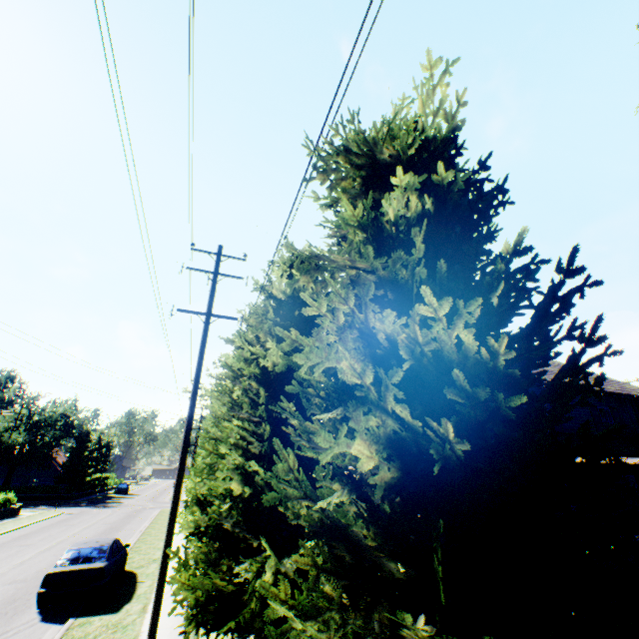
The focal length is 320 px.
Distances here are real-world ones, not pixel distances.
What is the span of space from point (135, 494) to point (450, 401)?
2763 inches

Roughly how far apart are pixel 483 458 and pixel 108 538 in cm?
1567

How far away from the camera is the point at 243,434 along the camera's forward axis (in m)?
7.52

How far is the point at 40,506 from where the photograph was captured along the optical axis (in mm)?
37375

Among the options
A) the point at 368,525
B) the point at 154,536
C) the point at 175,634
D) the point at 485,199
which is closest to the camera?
the point at 368,525

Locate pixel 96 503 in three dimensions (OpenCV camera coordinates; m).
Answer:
(-28.68, 23.68, 41.06)

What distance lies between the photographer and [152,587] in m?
12.0

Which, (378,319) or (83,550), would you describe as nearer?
(378,319)

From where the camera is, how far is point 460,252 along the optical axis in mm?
3467

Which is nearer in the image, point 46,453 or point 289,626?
point 289,626

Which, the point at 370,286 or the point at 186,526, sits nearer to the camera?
the point at 370,286

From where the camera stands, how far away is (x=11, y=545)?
18656 millimetres

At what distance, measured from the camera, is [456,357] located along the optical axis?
239 centimetres

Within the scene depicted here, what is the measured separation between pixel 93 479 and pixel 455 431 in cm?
7083

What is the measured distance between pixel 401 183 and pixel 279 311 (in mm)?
6195

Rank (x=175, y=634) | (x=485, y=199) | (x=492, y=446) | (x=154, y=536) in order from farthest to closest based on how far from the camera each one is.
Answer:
(x=154, y=536) → (x=175, y=634) → (x=485, y=199) → (x=492, y=446)

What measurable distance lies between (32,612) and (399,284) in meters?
15.4

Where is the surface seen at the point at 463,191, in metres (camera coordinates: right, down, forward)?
(1.60, -1.42, 3.54)

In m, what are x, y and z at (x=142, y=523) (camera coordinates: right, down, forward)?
(-14.82, 17.07, 26.72)

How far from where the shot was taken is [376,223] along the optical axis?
11.3ft

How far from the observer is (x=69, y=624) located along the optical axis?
9.09 meters

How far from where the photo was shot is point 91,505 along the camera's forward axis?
38.8 metres

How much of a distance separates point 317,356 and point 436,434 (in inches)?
46.2
